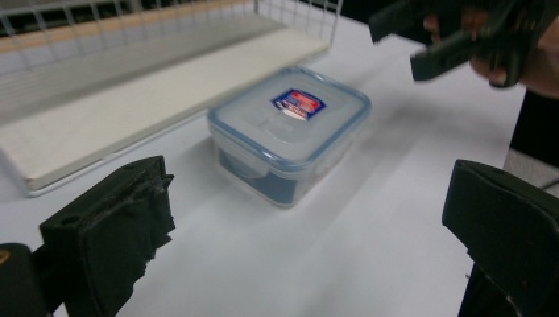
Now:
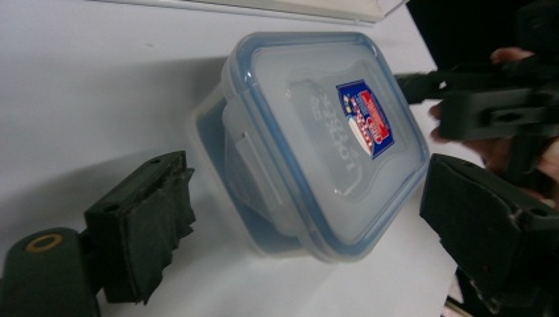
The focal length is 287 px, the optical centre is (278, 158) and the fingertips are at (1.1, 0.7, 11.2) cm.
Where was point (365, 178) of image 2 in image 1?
[305, 131]
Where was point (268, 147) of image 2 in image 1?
[237, 141]
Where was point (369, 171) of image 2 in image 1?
[307, 126]
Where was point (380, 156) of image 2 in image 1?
[315, 117]
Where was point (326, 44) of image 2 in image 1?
[259, 83]
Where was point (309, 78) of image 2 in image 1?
[251, 106]
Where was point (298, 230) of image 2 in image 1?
[267, 167]
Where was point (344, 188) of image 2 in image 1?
[290, 139]
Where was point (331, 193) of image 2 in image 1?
[282, 144]
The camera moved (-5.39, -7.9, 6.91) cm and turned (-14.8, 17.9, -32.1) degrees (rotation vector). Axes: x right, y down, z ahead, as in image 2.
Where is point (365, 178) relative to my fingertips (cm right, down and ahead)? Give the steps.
Same point in image 1: (305, 131)
Lens distortion: small
With the camera's turn undone = (305, 131) rotated by (14.8, -17.9, 32.1) degrees = (250, 50)
Shift in y = 50 - 178 = -128 px
Pixels from centre = 50 - 158 = -108 px
Depth = (focal length × move down - pixels from centre × move ahead) / shift = (287 × (-7.9) - (-108) × 6.91) / (-128) = (-2267.3 - (-746.28)) / (-128) = -1521.02 / (-128) = 11.9 cm
Right of the camera = (x - centre x) × depth / focal length = (365 - 278) × 11.9 / 287 = 3.6 cm
Down from the camera = (y - centre y) × depth / focal length = (178 - 158) × 11.9 / 287 = 0.8 cm
Offset = (right, down, depth) - fingertips = (3.6, 0.8, 11.9) - (1.1, 0.7, 11.2) = (2.5, 0.1, 0.7) cm
Between the fingers? maybe
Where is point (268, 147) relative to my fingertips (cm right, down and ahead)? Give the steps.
Same point in image 1: (237, 141)
Lens distortion: small
With the camera's turn undone = (237, 141) rotated by (14.8, -17.9, 32.1) degrees = (178, 12)
Shift in y = 12 - 147 = -135 px
Pixels from centre = 12 - 158 = -146 px
Depth = (focal length × move down - pixels from centre × move ahead) / shift = (287 × (-7.9) - (-146) × 6.91) / (-135) = (-2267.3 - (-1008.86)) / (-135) = -1258.44 / (-135) = 9.3 cm
Right of the camera = (x - centre x) × depth / focal length = (268 - 278) × 9.3 / 287 = -0.3 cm
Down from the camera = (y - centre y) × depth / focal length = (147 - 158) × 9.3 / 287 = -0.4 cm
Offset = (right, down, depth) - fingertips = (-0.3, -0.4, 9.3) - (1.1, 0.7, 11.2) = (-1.4, -1.1, -1.9) cm
Between the fingers? maybe
